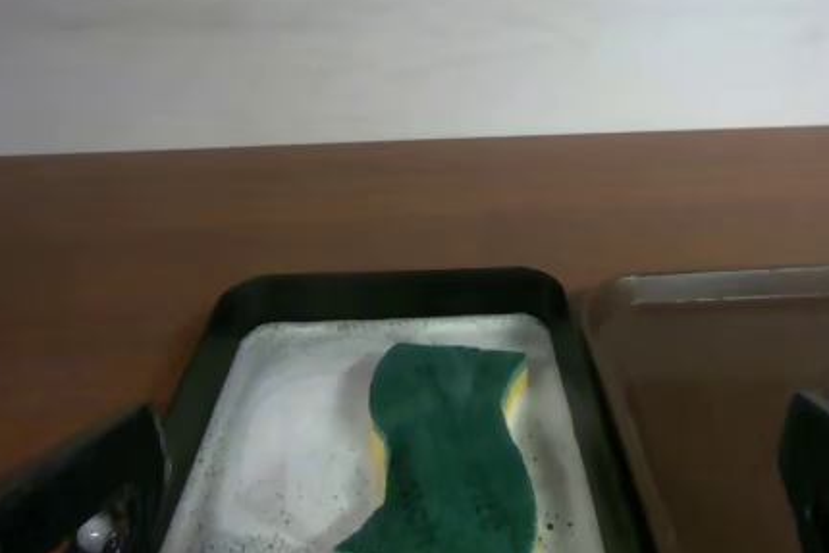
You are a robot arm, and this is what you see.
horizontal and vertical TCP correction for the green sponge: left: 7 mm / down: 130 mm
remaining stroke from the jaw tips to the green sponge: 88 mm
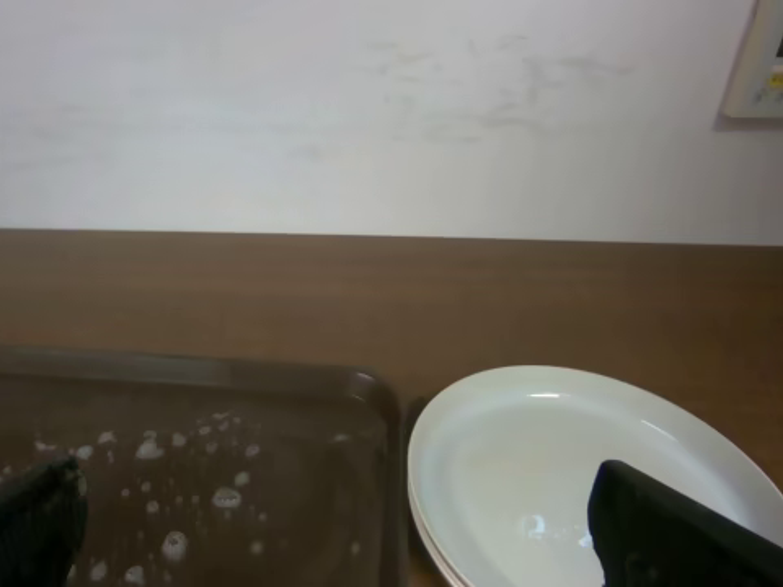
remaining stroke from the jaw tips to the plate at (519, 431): 192 mm
